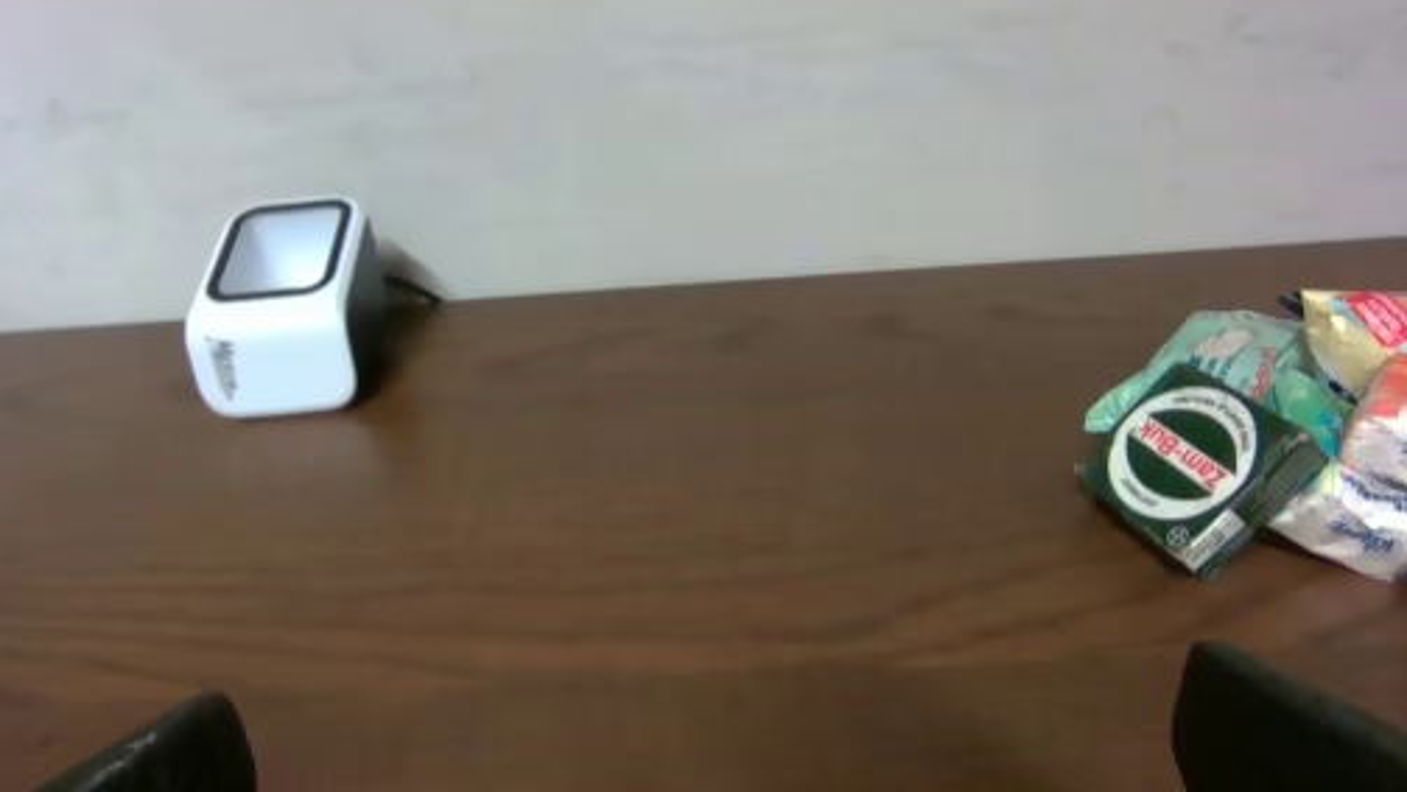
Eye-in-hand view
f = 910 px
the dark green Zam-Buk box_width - 6 cm
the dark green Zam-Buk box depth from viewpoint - 34 cm
